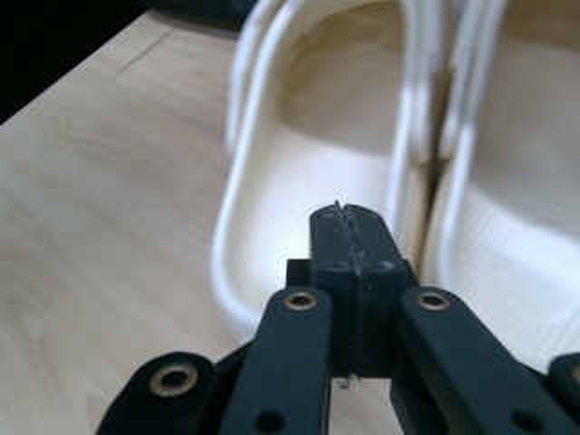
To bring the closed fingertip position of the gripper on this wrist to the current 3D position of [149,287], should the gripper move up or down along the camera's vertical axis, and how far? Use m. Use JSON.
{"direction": "down", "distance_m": 0.035}

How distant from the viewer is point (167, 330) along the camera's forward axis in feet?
0.72

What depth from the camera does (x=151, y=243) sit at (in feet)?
0.85

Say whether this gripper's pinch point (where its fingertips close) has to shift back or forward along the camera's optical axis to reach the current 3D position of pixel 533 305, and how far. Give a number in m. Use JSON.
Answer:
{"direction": "forward", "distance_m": 0.054}

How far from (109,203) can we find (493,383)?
29.2 centimetres

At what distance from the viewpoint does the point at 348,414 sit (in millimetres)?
169

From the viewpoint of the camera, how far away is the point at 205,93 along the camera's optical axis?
337 mm

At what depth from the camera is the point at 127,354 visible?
0.22 metres

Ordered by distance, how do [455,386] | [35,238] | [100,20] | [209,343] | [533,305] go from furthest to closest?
1. [100,20]
2. [35,238]
3. [209,343]
4. [533,305]
5. [455,386]

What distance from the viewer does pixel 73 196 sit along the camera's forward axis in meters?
0.31

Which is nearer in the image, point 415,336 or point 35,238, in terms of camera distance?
point 415,336

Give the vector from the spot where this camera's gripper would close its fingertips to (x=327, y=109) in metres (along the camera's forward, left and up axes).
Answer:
(0.103, -0.006, 0.065)

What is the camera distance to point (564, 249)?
6.80 inches

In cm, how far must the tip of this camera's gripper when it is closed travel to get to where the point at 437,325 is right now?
5.1

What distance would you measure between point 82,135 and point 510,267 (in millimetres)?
350

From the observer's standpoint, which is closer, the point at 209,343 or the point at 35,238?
the point at 209,343

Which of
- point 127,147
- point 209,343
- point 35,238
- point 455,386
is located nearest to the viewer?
point 455,386

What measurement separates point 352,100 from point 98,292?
191mm

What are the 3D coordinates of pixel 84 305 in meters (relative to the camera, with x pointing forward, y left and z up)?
(0.247, 0.126, -0.054)

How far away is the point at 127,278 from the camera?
24.9 cm

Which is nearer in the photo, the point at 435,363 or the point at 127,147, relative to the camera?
the point at 435,363

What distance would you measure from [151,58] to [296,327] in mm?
405

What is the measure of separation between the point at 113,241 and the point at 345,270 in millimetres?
234

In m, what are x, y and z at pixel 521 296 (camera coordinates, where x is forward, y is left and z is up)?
(0.168, -0.102, -0.035)

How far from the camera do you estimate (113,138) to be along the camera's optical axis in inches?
13.38

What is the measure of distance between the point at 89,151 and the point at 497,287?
32.2 cm

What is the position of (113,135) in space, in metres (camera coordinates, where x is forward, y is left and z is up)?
(0.342, 0.150, 0.070)
